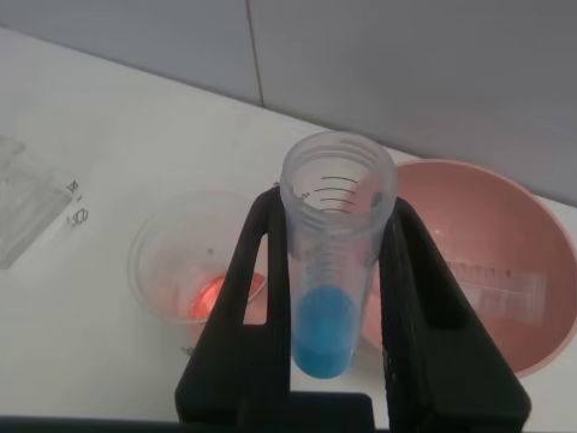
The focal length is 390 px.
i need the depth for the surface at (x=277, y=23)
[1] 33 cm
[2] 6 cm
[3] 11 cm
[4] 19 cm

1

i need the depth for the surface at (x=37, y=217)
[1] 35 cm
[2] 24 cm
[3] 17 cm

1

i need the depth for the surface at (x=225, y=31)
[1] 69 cm
[2] 128 cm
[3] 239 cm
[4] 37 cm

4

i need the depth for the surface at (x=380, y=134)
[1] 53 cm
[2] 37 cm

2

i need the depth for the surface at (x=397, y=142)
[1] 17 cm
[2] 37 cm
[3] 25 cm

2

